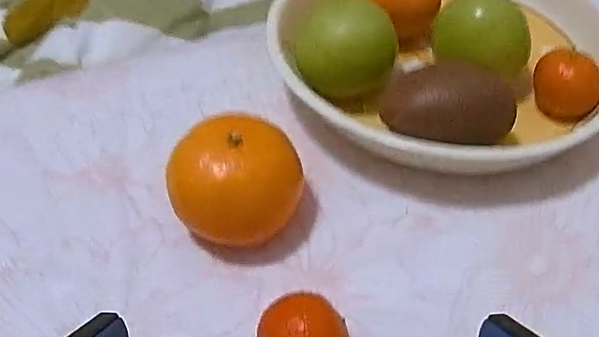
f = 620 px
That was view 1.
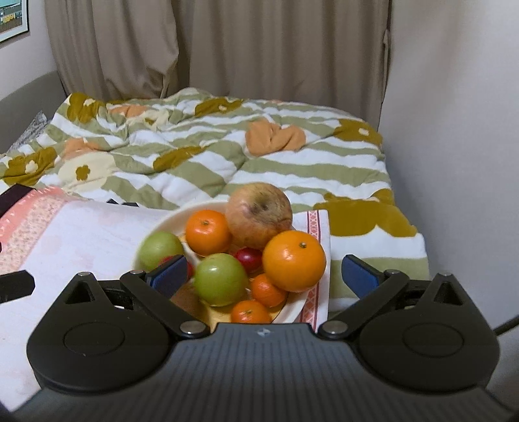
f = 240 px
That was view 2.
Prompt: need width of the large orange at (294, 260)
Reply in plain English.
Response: My estimate is 5.9 cm.

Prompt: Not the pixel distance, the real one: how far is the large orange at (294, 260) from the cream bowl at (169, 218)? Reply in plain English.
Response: About 17.3 cm.

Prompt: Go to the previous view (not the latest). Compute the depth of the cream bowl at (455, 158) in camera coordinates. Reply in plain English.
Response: That's 25.2 cm.

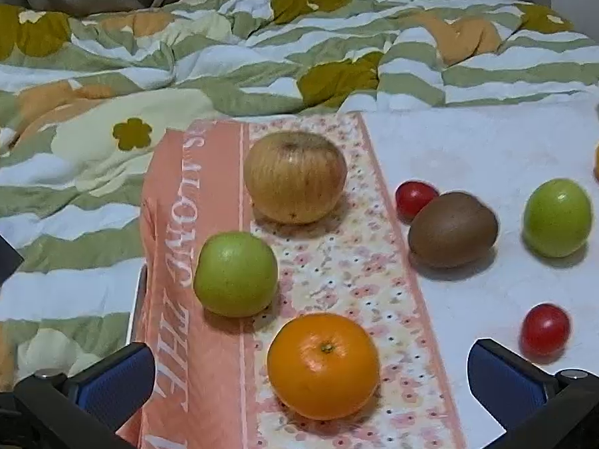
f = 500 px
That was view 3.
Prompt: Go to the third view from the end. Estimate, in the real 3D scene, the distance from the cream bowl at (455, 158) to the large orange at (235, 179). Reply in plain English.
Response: They're about 9.2 cm apart.

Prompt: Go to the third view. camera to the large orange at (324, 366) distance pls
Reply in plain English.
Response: Close to 23.7 cm.

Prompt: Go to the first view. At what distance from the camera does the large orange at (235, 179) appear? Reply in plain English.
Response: The camera is 24.3 cm from the large orange at (235, 179).

